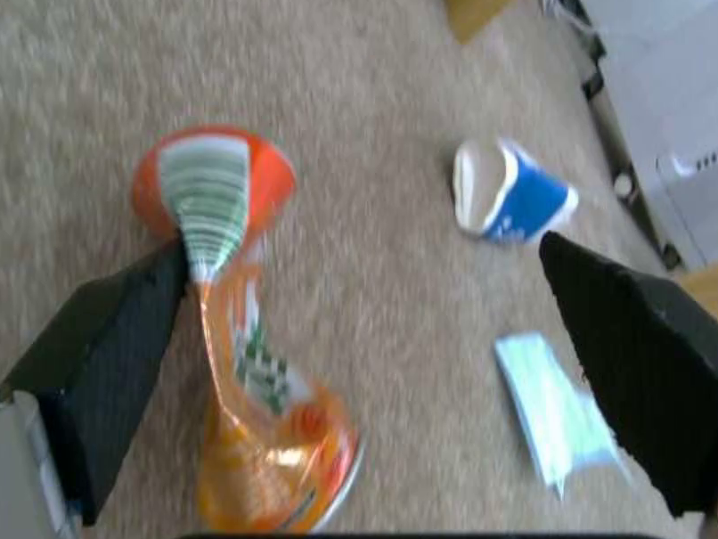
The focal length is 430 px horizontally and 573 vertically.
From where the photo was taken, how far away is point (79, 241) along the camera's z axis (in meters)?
0.15

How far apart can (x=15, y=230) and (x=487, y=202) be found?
1.039 feet

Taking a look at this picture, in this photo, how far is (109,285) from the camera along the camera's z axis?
0.290 feet

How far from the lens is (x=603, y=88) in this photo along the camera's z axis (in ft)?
3.92

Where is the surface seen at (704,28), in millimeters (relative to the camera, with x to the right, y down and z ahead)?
(766, -402, 986)

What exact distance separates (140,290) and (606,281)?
104 millimetres

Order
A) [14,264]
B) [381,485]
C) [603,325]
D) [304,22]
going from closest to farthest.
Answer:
[603,325] → [14,264] → [381,485] → [304,22]

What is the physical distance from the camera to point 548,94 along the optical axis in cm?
80.6

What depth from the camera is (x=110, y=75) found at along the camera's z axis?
0.571 ft

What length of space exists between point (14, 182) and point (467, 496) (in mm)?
269

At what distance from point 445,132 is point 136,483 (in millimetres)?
349

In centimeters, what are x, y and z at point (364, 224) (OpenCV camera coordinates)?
(0.3, -2.2, 28.1)

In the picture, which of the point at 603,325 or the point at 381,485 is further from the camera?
the point at 381,485

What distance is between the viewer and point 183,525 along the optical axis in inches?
5.95

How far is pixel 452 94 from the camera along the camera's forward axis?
45.4cm

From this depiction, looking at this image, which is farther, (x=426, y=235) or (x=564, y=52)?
(x=564, y=52)

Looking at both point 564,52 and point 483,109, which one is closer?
point 483,109

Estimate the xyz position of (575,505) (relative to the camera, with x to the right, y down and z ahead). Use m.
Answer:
(0.189, 0.156, 0.395)

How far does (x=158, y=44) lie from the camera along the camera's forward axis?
196 mm

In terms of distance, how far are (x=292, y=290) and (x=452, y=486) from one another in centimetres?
14.1

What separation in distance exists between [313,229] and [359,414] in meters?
0.08

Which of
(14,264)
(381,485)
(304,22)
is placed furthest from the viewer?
(304,22)

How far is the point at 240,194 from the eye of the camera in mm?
128
